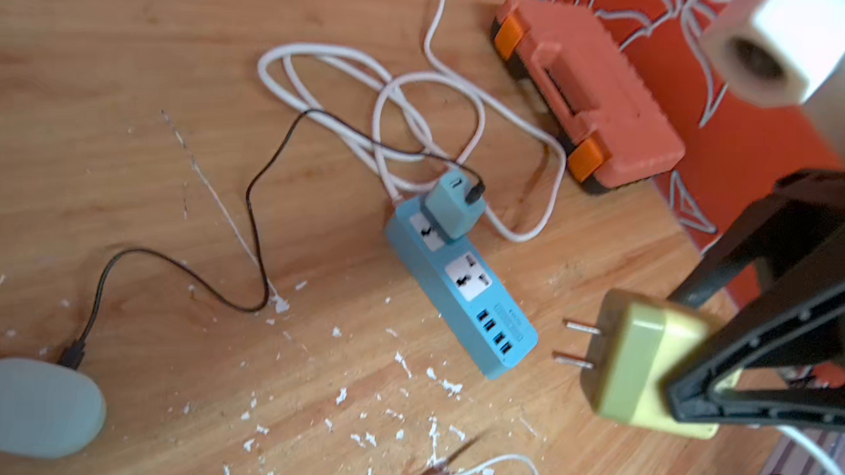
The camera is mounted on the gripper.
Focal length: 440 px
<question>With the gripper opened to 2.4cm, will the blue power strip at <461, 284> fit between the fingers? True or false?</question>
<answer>False.</answer>
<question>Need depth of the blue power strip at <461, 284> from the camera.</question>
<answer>36.4cm.</answer>
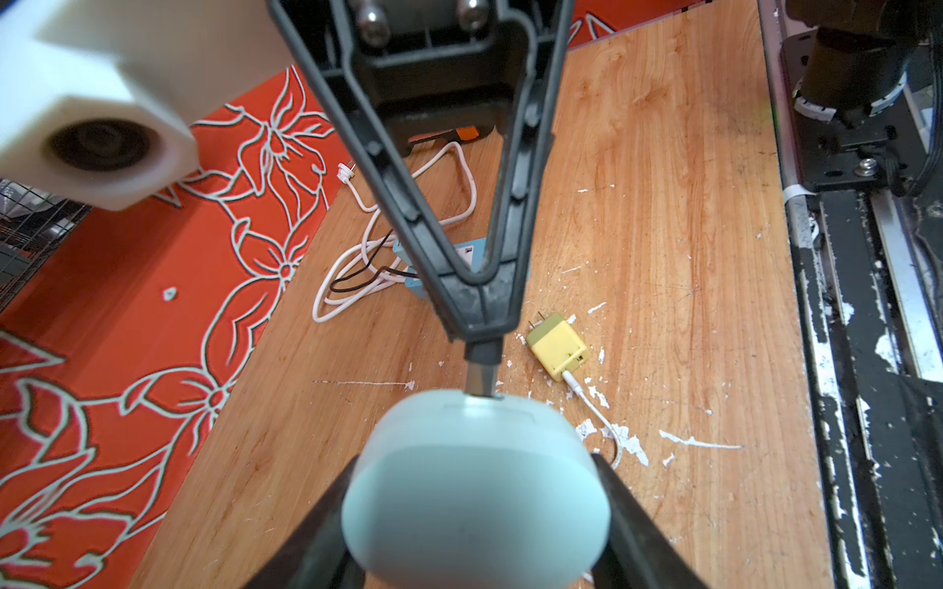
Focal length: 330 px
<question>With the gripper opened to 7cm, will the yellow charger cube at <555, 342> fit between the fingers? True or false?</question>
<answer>True.</answer>
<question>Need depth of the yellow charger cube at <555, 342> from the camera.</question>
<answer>29.8cm.</answer>
